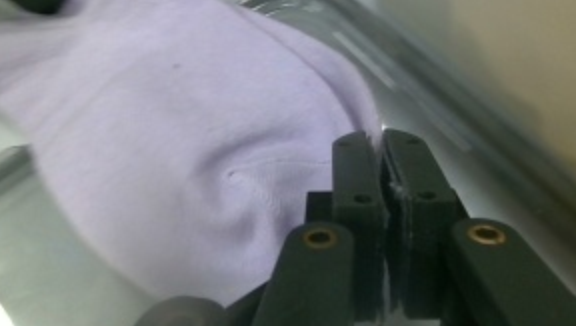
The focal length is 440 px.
**Question:** From where the camera is, is the spot at (19,133) the more distant one compared to the spot at (525,75)?
**Answer:** yes

**Question:** depth from camera for the spot at (23,127)
**Answer:** 16 cm

**Question:** Who is nearer to the camera, the spot at (59,289) or the spot at (37,11)?
**Answer:** the spot at (59,289)

**Question:** depth of the spot at (539,191)
**Answer:** 11 cm

**Question:** depth of the spot at (39,267)
**Answer:** 15 cm

**Question:** If I drew a straight line from the spot at (19,133) to the spot at (37,11), how long would it be?
**Answer:** 5 cm

**Question:** Determine the distance from the spot at (59,289) to the spot at (525,75).
**Answer:** 15 cm

